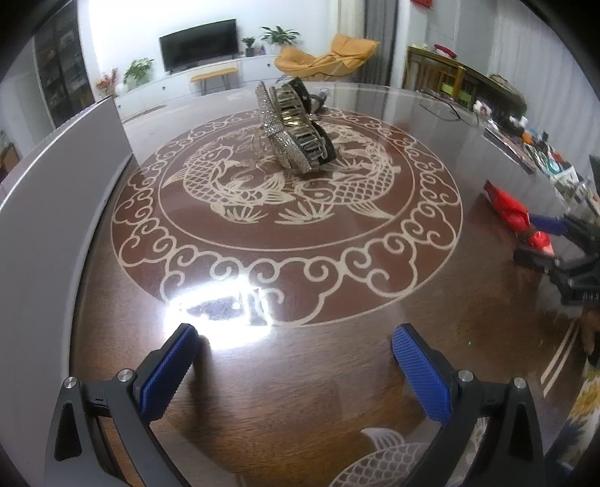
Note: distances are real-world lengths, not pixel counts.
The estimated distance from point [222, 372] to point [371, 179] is 19 centimeters.
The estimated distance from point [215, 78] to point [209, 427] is 277 centimeters.
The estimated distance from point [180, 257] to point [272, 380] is 10 centimeters.
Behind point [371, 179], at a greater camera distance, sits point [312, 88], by 19 centimeters.
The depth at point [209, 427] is 9 centimeters.
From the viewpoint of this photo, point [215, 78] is 179 centimeters away.
